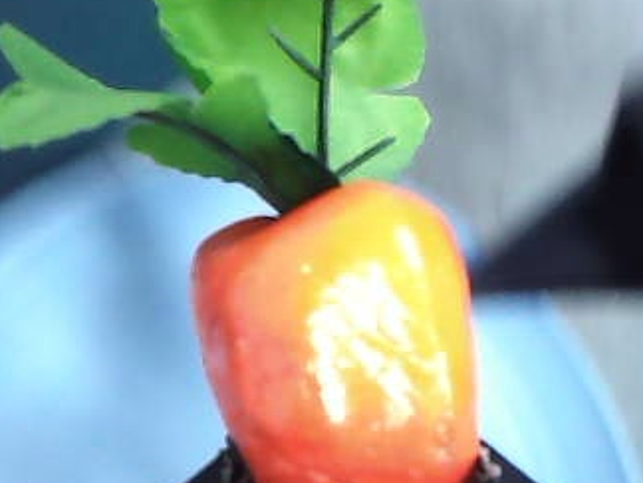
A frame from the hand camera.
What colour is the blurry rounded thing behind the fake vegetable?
Light blue
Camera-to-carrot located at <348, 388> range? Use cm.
10.8
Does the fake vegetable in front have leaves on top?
Yes, it has leaves sticking out of its top.
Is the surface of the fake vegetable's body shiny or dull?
It is shiny, with bright glare on it.
